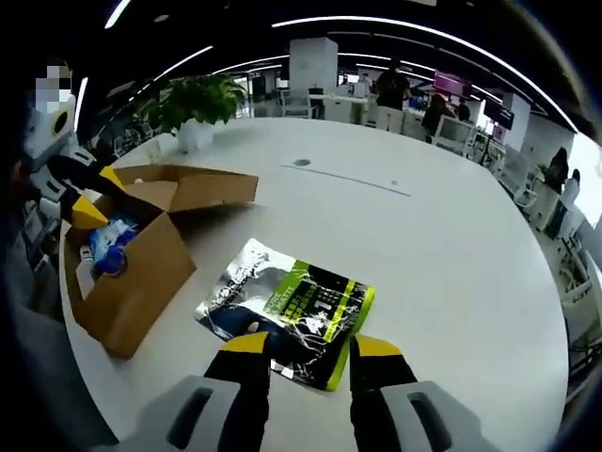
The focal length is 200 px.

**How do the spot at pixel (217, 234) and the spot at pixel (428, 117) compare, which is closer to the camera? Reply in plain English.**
The spot at pixel (217, 234) is closer to the camera.

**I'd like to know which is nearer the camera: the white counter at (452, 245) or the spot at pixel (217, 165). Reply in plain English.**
It's the white counter at (452, 245).

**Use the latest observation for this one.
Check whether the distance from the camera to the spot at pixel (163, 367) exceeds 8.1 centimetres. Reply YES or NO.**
YES

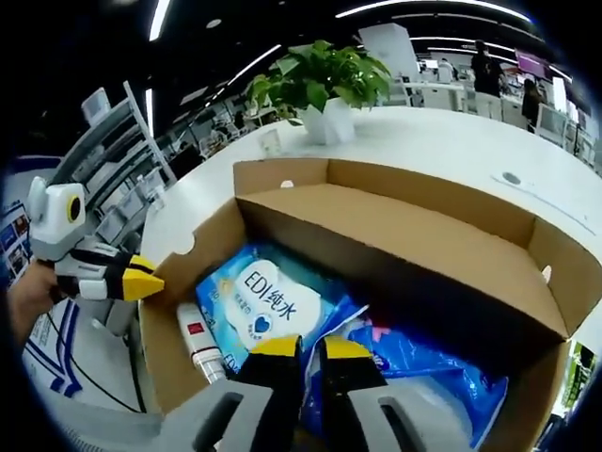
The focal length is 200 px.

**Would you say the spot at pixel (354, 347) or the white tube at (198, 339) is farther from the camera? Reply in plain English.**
The white tube at (198, 339) is farther.

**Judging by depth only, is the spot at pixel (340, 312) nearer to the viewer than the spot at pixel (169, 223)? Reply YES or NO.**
YES

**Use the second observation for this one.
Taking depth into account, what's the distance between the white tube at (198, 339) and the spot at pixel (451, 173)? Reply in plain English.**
Best guess: 41.2 centimetres.

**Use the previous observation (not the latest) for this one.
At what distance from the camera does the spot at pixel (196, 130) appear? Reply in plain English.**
It's 52.4 centimetres away.

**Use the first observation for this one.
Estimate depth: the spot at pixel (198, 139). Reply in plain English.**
Its depth is about 55.8 centimetres.

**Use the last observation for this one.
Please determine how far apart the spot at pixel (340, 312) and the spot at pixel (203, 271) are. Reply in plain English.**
About 15.7 centimetres.

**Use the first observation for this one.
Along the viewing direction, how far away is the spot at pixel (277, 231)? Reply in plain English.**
It's about 27.2 centimetres away.

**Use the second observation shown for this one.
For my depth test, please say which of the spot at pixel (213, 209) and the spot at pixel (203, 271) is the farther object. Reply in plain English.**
I'd go with the spot at pixel (213, 209).

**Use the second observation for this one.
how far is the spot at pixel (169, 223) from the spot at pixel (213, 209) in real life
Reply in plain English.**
22.9 centimetres

